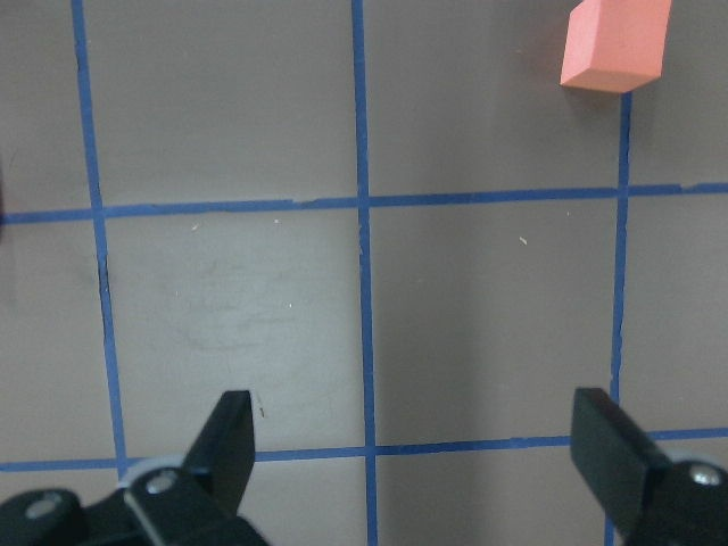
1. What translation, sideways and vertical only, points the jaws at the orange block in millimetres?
Right: 172 mm, up: 163 mm.
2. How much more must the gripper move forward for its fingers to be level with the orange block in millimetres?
301 mm.
